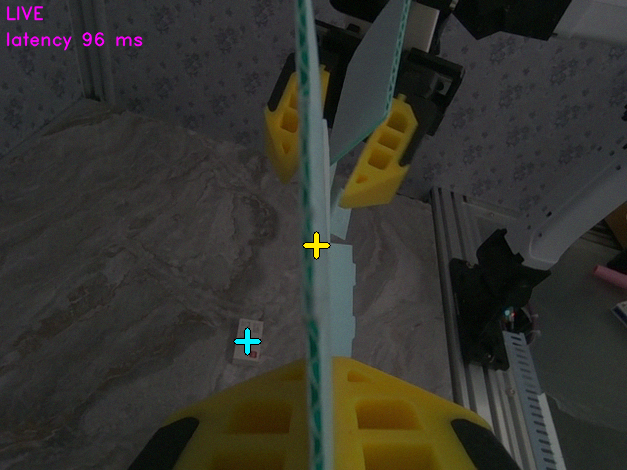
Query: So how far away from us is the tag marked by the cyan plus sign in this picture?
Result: 46.4 centimetres
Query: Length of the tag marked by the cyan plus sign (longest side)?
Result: 5.6 centimetres
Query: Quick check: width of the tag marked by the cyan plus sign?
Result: 3.1 centimetres
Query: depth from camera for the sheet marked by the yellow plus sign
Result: 5.6 centimetres
